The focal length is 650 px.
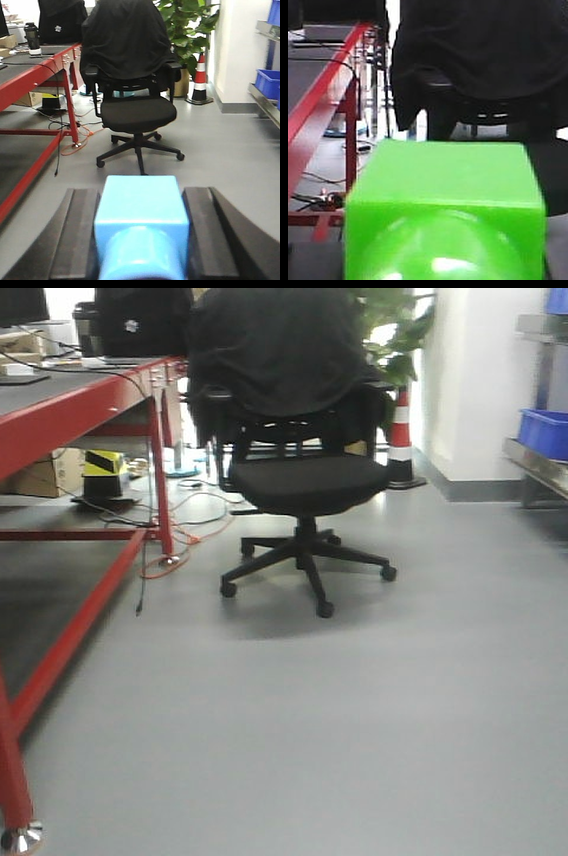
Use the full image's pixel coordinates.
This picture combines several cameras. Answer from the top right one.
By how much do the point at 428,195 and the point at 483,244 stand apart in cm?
1.2

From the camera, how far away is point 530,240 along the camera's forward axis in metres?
0.099

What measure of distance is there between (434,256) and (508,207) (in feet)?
0.052

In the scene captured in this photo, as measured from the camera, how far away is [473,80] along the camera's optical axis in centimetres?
225.0

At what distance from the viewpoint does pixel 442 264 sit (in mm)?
88

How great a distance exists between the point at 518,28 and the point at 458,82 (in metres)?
0.290

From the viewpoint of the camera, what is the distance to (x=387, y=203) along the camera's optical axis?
98 millimetres

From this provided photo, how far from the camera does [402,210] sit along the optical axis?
9.7 cm

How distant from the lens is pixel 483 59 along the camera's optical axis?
2253 mm

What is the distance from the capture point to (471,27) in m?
2.253

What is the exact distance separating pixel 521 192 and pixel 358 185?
0.026 metres

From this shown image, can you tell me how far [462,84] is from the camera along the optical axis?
88.30 inches

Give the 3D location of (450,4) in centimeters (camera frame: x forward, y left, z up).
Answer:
(225.3, -7.8, 47.7)

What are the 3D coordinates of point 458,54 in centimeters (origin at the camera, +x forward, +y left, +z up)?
(225.2, -10.5, 30.0)
